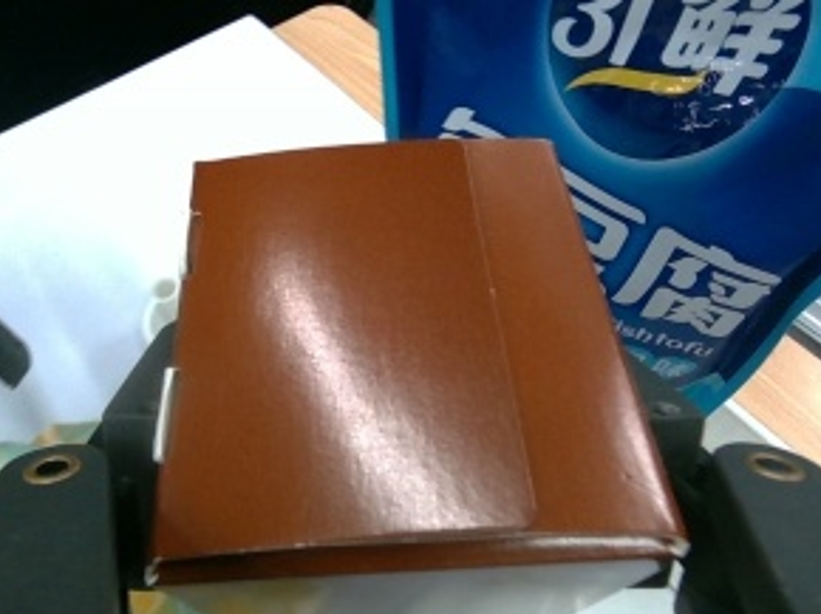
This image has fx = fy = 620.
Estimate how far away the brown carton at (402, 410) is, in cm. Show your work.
Actual span: about 5.9 cm
Edges: (159, 410), (644, 410)
Span in the image = 644 - 159 = 485 px
Depth = focal length * actual span / span in the image = 620 * 5.9 / 485 = 7.5 cm
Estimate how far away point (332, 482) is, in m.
0.070
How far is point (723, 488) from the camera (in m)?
0.070
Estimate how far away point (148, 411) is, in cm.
7.9
